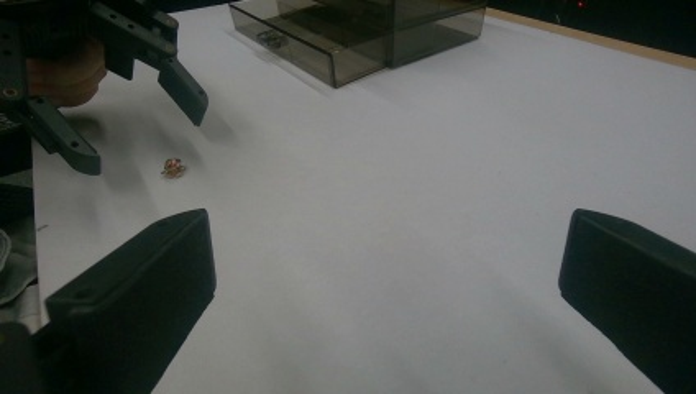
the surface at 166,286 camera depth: 7.0 centimeters
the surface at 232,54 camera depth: 39.0 centimeters
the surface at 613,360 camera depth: 13.6 centimeters
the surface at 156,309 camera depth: 6.7 centimeters
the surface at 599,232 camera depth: 7.7 centimeters
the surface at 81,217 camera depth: 20.6 centimeters
